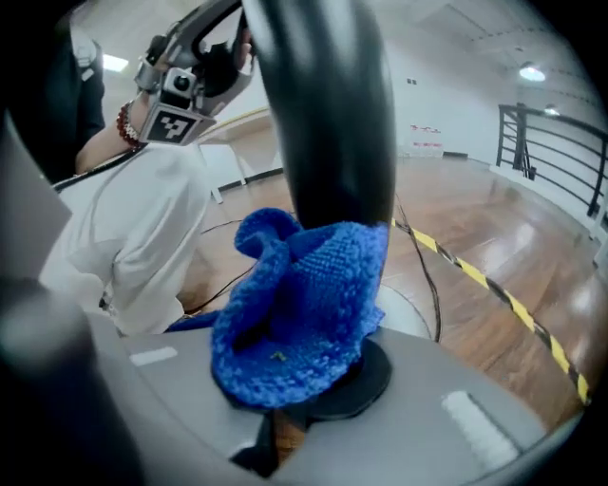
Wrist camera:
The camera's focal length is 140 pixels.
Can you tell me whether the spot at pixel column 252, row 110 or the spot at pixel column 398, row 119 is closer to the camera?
The spot at pixel column 252, row 110.
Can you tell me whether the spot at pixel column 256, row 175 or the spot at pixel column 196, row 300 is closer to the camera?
The spot at pixel column 196, row 300.
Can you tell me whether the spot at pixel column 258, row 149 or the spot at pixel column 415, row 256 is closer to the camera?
The spot at pixel column 415, row 256.
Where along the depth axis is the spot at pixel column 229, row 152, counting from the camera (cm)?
~202 cm.
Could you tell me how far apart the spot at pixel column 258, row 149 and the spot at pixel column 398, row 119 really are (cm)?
~235 cm.
